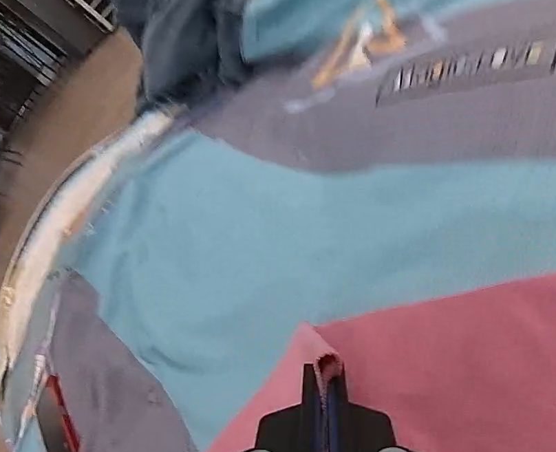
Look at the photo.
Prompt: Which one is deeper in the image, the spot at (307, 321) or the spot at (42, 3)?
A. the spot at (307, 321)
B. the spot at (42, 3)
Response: B

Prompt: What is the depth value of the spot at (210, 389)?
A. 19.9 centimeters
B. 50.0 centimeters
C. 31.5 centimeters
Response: C

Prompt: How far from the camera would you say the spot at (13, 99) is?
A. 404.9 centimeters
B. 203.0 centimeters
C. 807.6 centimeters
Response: A

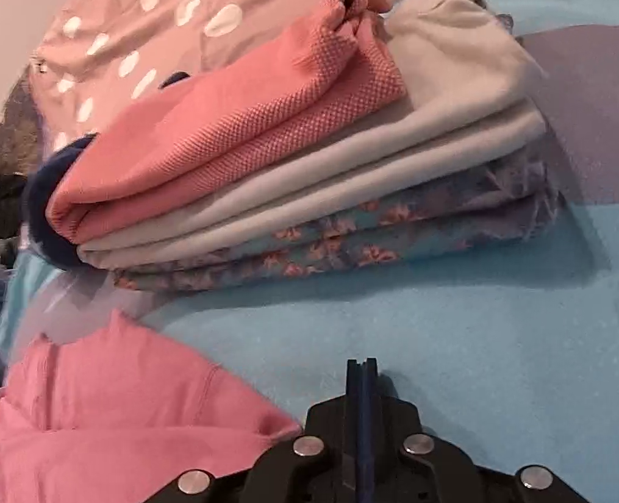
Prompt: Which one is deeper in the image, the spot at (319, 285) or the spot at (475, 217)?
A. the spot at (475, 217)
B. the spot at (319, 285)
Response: B

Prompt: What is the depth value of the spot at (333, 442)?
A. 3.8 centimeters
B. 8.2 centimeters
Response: B

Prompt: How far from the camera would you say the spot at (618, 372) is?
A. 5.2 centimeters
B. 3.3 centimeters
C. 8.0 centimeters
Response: C

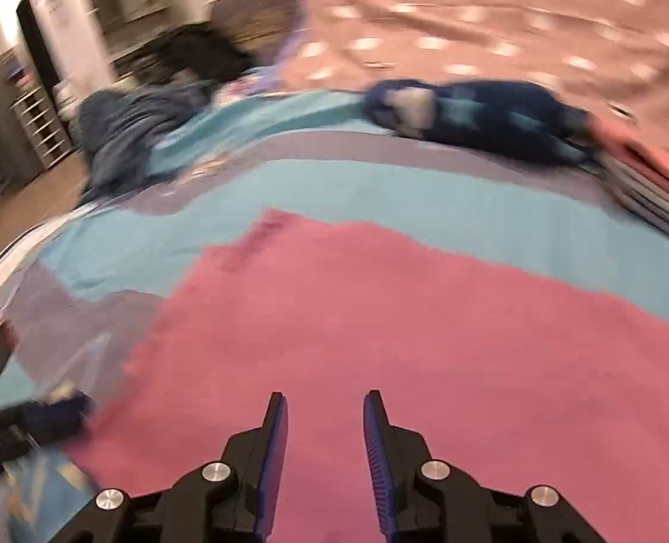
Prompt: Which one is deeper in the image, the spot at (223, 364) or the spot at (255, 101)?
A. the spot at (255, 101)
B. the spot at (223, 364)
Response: A

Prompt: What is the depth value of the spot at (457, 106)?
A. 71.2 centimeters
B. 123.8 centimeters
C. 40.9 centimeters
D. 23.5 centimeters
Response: C

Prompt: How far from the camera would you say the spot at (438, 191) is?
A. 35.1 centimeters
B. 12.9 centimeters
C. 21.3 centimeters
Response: A

